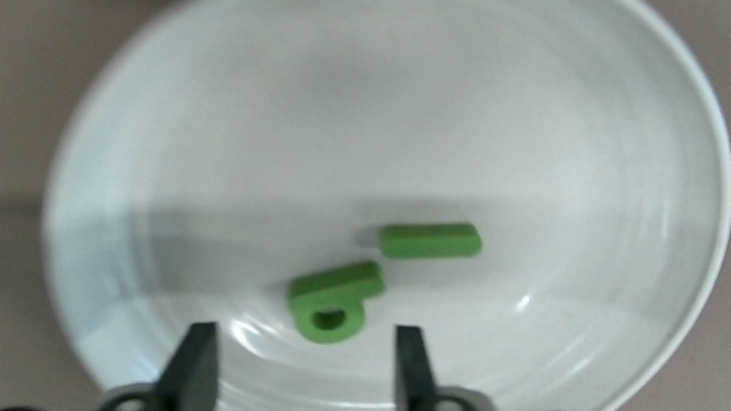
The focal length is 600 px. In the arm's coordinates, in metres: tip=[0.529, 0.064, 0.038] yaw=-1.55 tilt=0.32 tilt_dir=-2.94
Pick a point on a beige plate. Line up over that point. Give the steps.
Beige plate: at (391, 77)
Where the gripper would land: (308, 280)
Gap right in the image: about 0.025 m
Gap up in the image: about 0.067 m
Image right, in the arm's axes = (cos(yaw), sin(yaw)) = (cos(-1.55), sin(-1.55)) = (0.021, -1.000)
Image up, in the arm's axes = (-sin(yaw), cos(yaw)) = (1.000, 0.021)
Move = gap right * image right + gap up * image up = 0.025 * (0.021, -1.000) + 0.067 * (1.000, 0.021) = (0.068, -0.024) m
Goal = tip + move = (0.529, 0.064) + (0.068, -0.024) = (0.597, 0.040) m
Length of the move = sqrt(0.068^2 + (-0.024)^2) = 0.072 m
Already lined up (within 0.02 m)? 0.072 >= 0.02, so no
